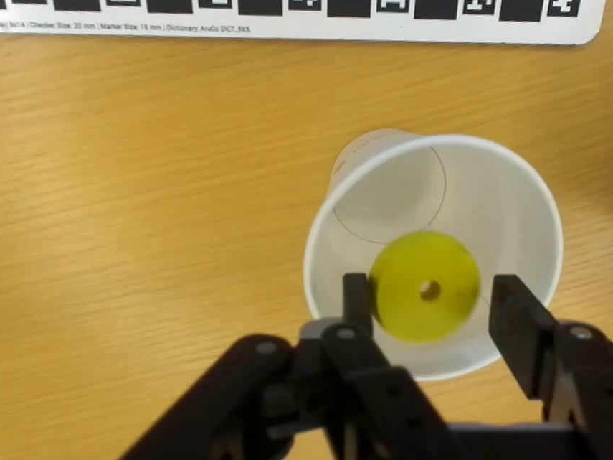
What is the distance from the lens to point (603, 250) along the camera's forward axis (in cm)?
29.1

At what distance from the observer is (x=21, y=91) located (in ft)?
0.837

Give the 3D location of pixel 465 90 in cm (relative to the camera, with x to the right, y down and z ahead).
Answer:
(7.9, -6.9, 25.8)

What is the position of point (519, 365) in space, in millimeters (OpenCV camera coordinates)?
(59, 37, 141)

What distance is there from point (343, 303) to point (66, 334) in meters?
0.217

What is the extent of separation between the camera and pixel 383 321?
0.174 metres

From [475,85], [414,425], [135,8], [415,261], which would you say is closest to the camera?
[414,425]

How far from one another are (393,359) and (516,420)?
0.193 metres

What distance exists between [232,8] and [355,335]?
17.2 cm

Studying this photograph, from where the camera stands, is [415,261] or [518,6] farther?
[518,6]

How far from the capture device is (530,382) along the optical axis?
13.4 cm

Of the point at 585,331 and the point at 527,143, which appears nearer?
the point at 585,331

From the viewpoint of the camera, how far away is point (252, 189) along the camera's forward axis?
274mm

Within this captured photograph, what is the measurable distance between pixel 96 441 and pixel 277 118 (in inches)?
9.00

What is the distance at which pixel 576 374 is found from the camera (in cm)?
9.8

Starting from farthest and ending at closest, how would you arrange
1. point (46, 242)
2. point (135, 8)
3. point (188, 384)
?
point (188, 384), point (46, 242), point (135, 8)

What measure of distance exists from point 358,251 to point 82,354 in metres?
0.170

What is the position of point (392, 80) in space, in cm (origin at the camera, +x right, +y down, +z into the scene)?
(4.2, -7.3, 25.5)

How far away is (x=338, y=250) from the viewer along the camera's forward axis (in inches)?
10.20

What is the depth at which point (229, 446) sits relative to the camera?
0.307 feet

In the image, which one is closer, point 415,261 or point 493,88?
point 415,261

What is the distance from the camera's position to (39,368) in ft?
1.017

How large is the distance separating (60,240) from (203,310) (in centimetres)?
8.2
